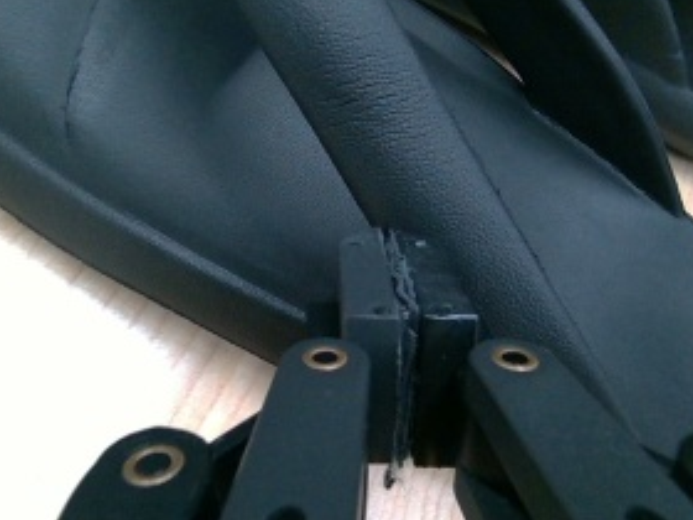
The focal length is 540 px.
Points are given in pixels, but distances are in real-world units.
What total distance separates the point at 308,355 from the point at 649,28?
199 mm

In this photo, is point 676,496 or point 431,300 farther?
point 431,300

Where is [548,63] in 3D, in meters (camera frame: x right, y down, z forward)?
(0.066, -0.065, 0.179)

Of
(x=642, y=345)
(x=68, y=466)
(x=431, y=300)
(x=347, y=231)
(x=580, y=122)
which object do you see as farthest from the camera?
(x=580, y=122)

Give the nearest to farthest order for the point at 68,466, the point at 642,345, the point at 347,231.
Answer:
the point at 68,466, the point at 347,231, the point at 642,345

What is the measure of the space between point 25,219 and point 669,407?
0.181 meters

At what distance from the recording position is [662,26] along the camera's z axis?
0.201m

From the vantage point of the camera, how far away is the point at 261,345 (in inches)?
4.32

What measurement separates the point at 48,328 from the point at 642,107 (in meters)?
0.187

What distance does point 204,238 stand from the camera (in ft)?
0.377

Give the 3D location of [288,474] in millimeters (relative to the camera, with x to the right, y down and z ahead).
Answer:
(-6, 22, 54)

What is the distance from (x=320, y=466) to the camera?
0.055 metres

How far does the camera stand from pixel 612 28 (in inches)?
8.00

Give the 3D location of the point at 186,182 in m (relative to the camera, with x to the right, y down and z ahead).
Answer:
(-0.036, -0.018, 0.121)

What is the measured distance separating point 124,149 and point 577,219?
0.465ft

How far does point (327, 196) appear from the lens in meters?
0.140

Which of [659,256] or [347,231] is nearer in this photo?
[347,231]

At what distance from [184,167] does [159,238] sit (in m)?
0.030

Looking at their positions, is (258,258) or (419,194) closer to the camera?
(419,194)

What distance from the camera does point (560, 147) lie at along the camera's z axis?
19.1 centimetres

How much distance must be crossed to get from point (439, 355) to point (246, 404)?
2.39 inches

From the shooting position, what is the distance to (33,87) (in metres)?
0.111

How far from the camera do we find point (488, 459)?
0.073m
